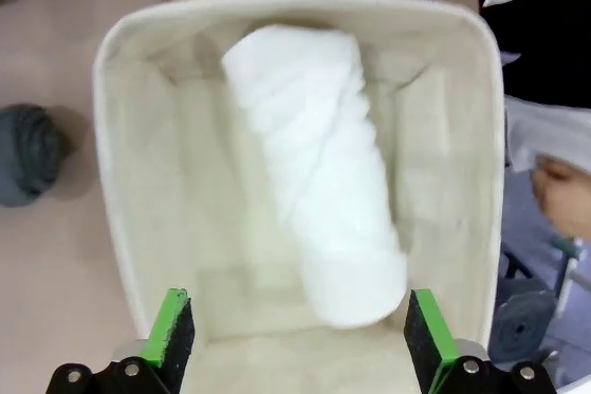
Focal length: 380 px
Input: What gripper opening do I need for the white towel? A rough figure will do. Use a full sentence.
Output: In reality, the white towel is 8 cm wide.
